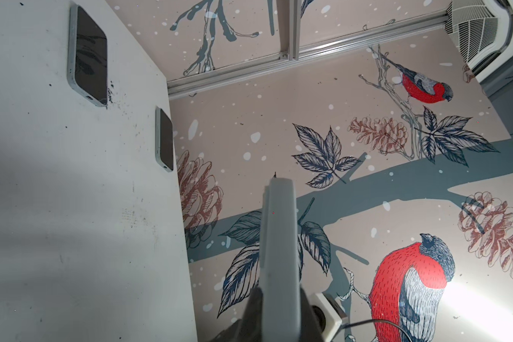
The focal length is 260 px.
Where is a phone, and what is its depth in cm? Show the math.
Location: (164, 126)
Edge pixels: (163, 110), (165, 168)
Size in the image = √((165 - 163)² + (168 - 110)²) = 58 px
Real size ≈ 15.5 cm
Distance from the camera = focal length · real size / size in the image = 260 · 15.5 / 58 = 69.5 cm
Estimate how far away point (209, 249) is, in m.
0.714
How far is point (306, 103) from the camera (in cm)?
81.2
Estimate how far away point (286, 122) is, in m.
0.796
